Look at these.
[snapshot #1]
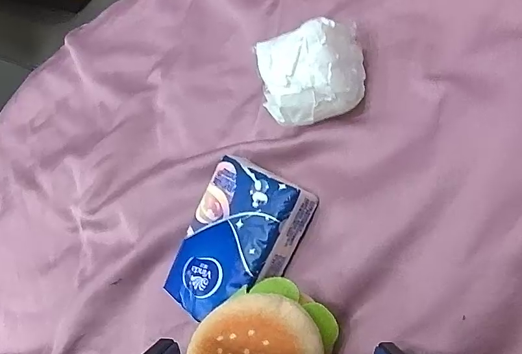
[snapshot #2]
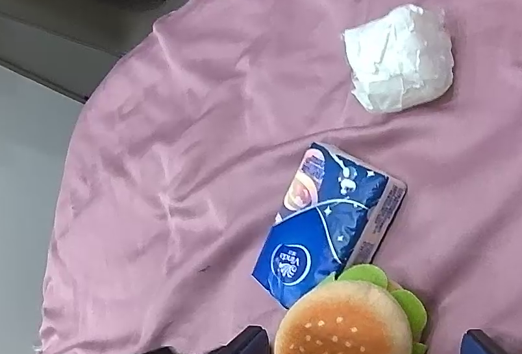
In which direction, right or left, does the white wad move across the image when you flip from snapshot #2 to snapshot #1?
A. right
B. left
B. left
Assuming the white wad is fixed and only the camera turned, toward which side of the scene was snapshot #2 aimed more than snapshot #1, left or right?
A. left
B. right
A. left
